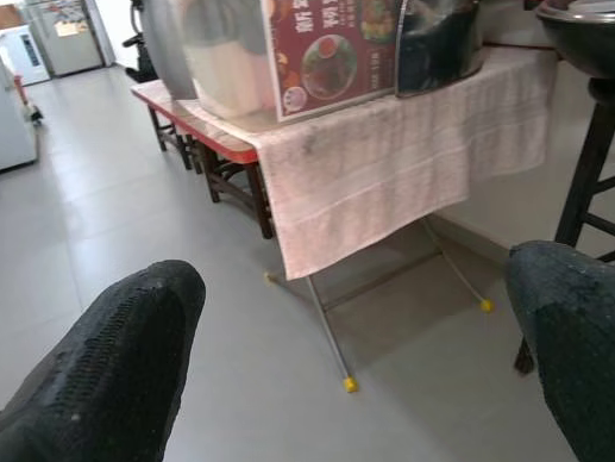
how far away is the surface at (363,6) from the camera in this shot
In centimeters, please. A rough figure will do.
Around 71 cm
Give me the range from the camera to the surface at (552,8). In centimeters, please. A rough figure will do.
Around 77 cm
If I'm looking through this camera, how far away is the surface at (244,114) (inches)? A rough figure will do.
Around 30 in
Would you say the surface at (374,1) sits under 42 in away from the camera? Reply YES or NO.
YES
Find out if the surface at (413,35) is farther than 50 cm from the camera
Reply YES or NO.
YES
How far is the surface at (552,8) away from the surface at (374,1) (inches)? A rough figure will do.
Around 12 in
